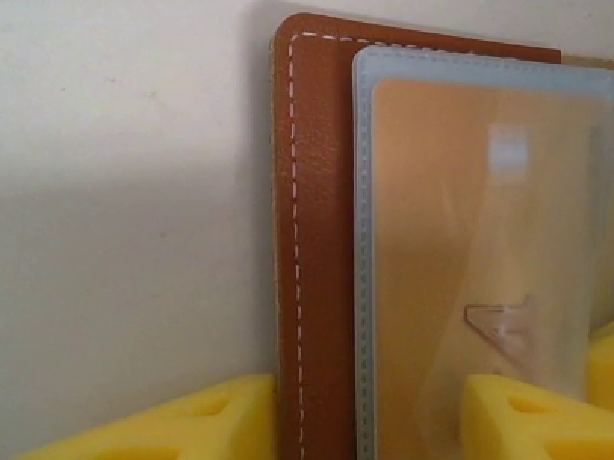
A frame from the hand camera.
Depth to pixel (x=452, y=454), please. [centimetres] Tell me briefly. Approximately 9.5 cm.
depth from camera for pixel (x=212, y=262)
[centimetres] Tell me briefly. Its depth is about 9.1 cm.
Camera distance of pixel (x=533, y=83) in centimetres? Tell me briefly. I'd say 9.8 cm.
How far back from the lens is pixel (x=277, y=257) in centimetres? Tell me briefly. Close to 8.7 cm.
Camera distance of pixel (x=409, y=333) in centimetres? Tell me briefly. The depth is 9.1 cm.
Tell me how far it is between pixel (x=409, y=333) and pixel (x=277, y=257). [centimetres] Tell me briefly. About 2.4 cm apart.
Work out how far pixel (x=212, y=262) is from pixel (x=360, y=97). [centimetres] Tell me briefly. Around 3.3 cm, point to point.
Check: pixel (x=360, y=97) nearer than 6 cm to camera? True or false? False
